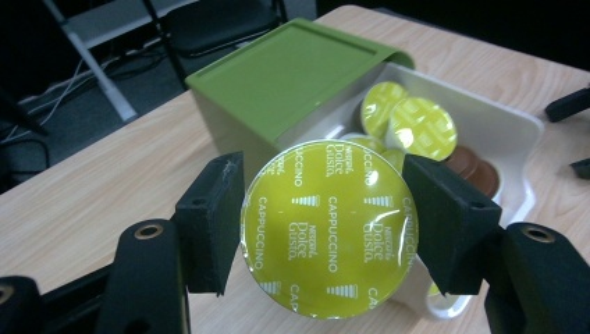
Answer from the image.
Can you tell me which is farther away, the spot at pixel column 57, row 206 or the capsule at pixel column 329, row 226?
the spot at pixel column 57, row 206
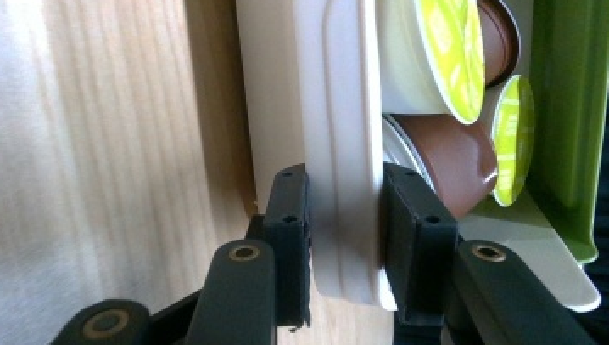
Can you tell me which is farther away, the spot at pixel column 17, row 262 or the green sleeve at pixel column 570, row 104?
the green sleeve at pixel column 570, row 104
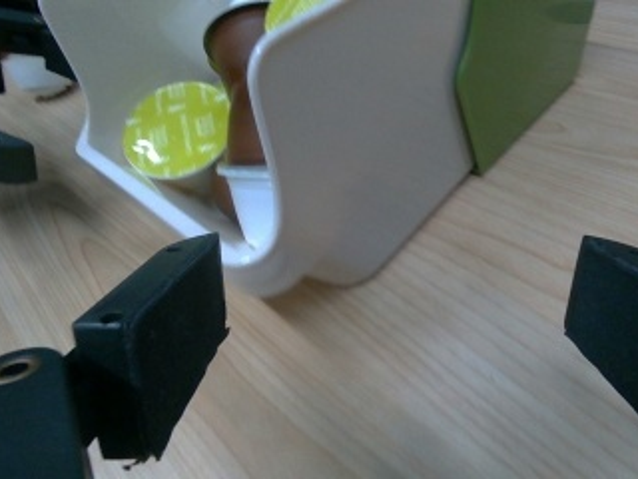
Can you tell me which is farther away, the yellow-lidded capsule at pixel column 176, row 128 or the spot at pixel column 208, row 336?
the yellow-lidded capsule at pixel column 176, row 128
